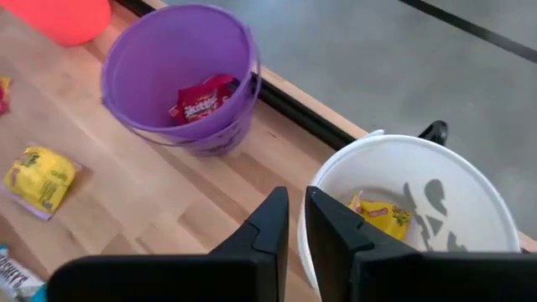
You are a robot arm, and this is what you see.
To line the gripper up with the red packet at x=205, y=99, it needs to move 0.096 m left.
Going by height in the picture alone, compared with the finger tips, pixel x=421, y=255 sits lower.
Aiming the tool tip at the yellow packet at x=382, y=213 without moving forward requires 0.102 m right and 0.105 m down.
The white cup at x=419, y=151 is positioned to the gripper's right.
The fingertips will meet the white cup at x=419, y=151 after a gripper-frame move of 0.106 m right, 0.020 m down and 0.107 m forward.
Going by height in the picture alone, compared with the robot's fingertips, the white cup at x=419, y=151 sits higher.
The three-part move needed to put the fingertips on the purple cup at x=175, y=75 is 0.134 m left, 0.025 m up and 0.255 m forward.
